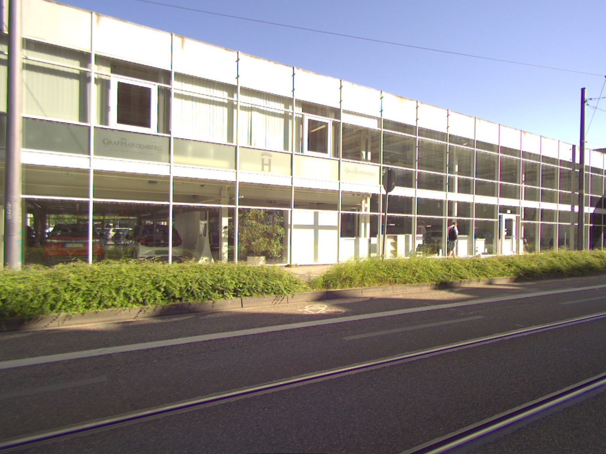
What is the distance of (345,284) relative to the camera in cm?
869

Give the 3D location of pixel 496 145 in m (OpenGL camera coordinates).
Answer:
(10.52, 4.27, -20.68)

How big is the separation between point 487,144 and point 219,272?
65.4 feet

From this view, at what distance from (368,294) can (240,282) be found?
2831 millimetres

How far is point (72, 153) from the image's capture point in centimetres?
991

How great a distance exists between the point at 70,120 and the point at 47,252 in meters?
3.44

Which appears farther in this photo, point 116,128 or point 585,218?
point 585,218

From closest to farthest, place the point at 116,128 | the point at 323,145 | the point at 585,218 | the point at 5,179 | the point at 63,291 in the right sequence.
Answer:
the point at 63,291 → the point at 5,179 → the point at 116,128 → the point at 323,145 → the point at 585,218

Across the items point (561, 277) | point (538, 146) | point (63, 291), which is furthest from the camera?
point (538, 146)

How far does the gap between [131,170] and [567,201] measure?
26.7 m

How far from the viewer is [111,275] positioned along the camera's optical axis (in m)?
6.34

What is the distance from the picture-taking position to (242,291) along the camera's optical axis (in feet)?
24.2

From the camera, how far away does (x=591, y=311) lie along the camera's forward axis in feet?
23.1

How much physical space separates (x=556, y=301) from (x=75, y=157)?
1201cm

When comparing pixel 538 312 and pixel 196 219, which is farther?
pixel 196 219

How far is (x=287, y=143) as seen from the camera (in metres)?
13.8

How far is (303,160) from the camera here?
46.1 feet

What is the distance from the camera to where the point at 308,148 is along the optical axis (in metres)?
14.0

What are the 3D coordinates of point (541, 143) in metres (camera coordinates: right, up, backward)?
(14.54, 4.91, -23.28)

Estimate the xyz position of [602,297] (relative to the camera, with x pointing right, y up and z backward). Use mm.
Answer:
(6646, -1518, -8517)

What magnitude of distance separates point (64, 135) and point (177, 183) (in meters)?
3.57

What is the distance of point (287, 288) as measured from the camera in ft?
25.7

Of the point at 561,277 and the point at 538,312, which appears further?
the point at 561,277
